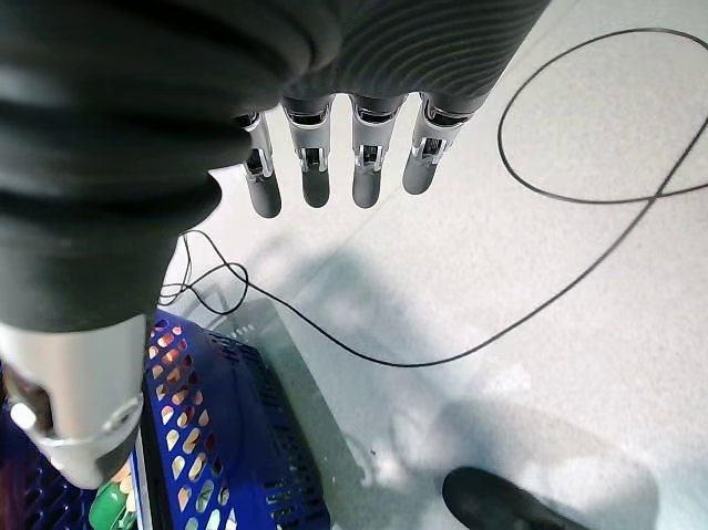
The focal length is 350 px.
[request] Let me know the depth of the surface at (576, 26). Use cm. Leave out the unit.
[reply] 71
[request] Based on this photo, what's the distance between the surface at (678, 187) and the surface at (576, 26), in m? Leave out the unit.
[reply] 0.39
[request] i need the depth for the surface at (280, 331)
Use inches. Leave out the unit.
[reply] 29
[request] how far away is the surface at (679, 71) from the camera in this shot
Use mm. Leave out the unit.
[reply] 588
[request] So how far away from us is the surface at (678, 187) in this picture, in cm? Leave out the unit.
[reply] 52
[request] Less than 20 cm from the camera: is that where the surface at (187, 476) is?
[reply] no
